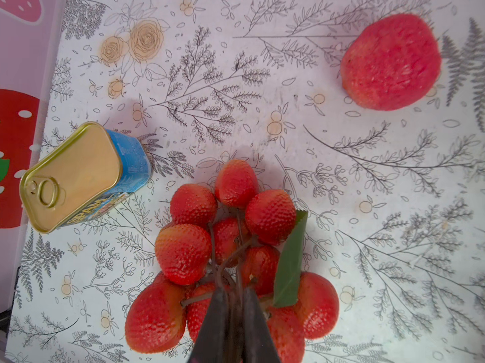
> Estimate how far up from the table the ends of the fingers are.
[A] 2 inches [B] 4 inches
[B]
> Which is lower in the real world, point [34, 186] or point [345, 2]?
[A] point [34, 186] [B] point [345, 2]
[B]
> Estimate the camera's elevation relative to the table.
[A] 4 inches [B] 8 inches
[B]
